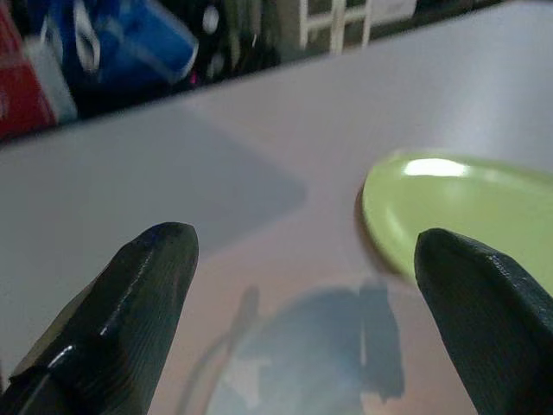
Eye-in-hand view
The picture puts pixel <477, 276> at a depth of 74 millimeters.
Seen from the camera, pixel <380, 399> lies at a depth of 193 millimeters.
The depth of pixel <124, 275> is 69 millimeters.
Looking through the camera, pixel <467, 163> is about 388 millimeters away.
